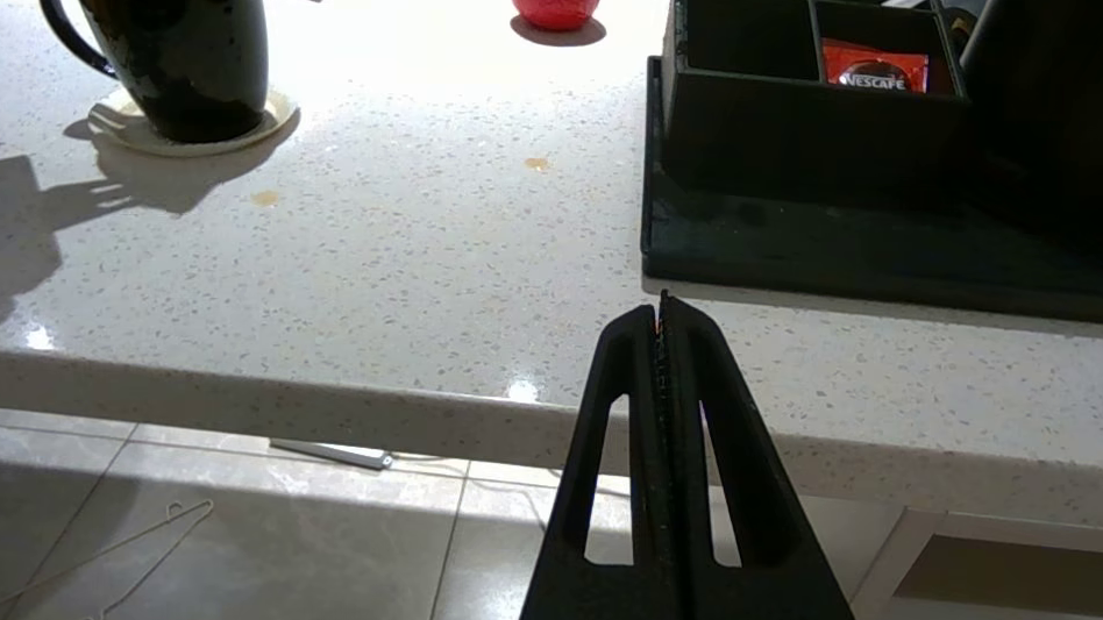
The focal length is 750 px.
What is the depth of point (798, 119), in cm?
40.5
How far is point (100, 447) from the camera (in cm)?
130.9
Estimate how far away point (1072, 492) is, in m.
0.303
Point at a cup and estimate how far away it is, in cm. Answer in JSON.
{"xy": [183, 37], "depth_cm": 38.4}
